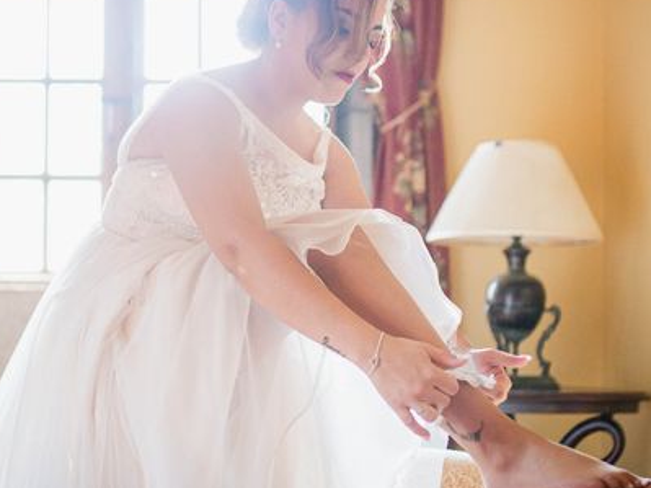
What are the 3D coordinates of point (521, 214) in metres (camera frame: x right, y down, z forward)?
(0.50, -0.07, 3.02)

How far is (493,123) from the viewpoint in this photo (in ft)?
11.8

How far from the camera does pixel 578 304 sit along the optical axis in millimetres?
3582

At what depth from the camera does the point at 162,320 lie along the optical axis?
62.9 inches

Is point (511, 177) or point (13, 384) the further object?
point (511, 177)

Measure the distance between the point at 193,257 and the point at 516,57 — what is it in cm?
215

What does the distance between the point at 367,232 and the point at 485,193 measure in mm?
1420

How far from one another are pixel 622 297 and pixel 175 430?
2.20 m

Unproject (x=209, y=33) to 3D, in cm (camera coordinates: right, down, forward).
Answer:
(-39, -71, 400)

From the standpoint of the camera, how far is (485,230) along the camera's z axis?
3.01m

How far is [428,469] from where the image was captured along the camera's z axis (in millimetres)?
1997

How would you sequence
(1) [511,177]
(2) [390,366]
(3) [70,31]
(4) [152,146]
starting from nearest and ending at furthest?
(2) [390,366] < (4) [152,146] < (1) [511,177] < (3) [70,31]

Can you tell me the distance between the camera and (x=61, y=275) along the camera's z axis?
1.75m

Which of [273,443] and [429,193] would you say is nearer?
[273,443]

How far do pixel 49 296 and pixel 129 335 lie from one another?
0.17m

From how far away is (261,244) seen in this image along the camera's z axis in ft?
5.09

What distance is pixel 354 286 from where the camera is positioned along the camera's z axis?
1.62 metres

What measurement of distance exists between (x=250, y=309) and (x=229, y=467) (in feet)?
0.73

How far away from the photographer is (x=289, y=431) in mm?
1586

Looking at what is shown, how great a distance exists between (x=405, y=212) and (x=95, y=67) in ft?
4.15

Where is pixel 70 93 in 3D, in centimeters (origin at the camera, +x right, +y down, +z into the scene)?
(-86, -51, 401)

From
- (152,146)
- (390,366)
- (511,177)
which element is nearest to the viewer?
(390,366)
